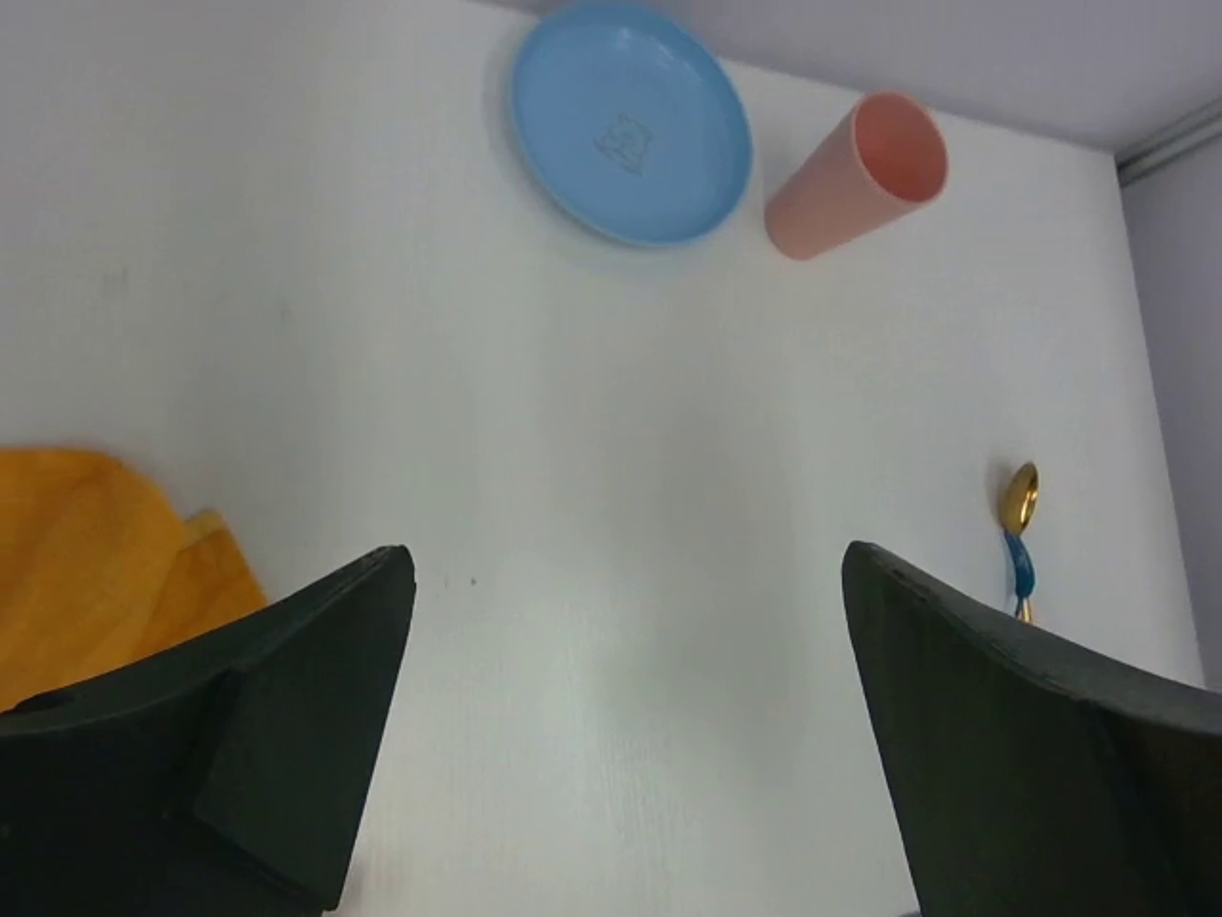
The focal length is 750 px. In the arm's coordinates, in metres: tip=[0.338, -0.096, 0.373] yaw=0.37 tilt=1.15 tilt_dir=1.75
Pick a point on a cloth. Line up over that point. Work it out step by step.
Cloth: pixel (111, 581)
Spot straight below the gripper: (408, 611)
Offset right in the picture ≈ -0.151 m
Offset up in the picture ≈ 0.009 m
Picture right, in the arm's axes = (cos(yaw), sin(yaw)) = (cos(0.37), sin(0.37)) = (0.932, 0.362)
Picture up, in the arm's axes = (-sin(yaw), cos(yaw)) = (-0.362, 0.932)
Move = offset right × picture right + offset up × picture up = -0.151 × (0.932, 0.362) + 0.009 × (-0.362, 0.932) = (-0.144, -0.046) m
Target = tip + move = (0.338, -0.096) + (-0.144, -0.046) = (0.194, -0.142) m
Length of the move = √((-0.144)² + (-0.046)²) = 0.151 m
Lined up to begin with (within 0.02 m)? 0.151 ≥ 0.02, so no
